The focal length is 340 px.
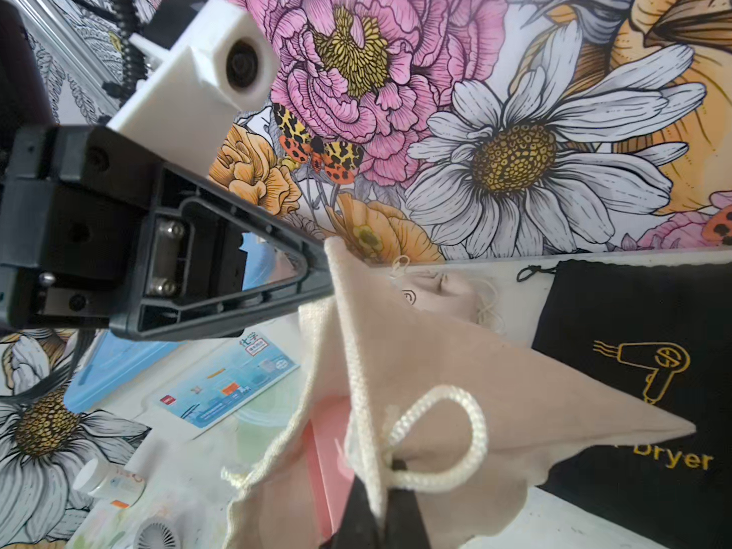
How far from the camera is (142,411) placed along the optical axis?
0.478m

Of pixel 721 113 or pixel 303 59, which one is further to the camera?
pixel 303 59

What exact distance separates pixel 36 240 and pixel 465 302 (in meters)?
0.371

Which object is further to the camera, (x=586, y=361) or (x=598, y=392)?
(x=586, y=361)

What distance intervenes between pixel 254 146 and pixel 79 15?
307 mm

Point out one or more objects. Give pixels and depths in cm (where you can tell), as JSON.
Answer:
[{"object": "pink hair dryer", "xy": [326, 439]}, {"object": "small white bottle", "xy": [111, 479], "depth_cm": 49.1}]

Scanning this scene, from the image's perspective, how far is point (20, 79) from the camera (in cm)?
15.9

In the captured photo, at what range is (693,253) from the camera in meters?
0.359

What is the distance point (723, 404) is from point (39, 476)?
2.859ft

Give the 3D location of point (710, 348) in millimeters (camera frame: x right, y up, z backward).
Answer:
(299, -60, -281)

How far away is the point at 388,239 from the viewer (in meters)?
0.606

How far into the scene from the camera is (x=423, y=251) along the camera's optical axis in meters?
0.590

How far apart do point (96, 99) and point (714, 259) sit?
0.930 metres

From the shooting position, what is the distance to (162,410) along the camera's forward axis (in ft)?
1.605

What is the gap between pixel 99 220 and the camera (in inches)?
4.97

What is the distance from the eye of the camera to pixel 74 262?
0.397 ft

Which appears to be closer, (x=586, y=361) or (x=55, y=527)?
(x=586, y=361)

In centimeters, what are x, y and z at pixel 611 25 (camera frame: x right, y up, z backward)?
(21.6, 20.3, -29.6)
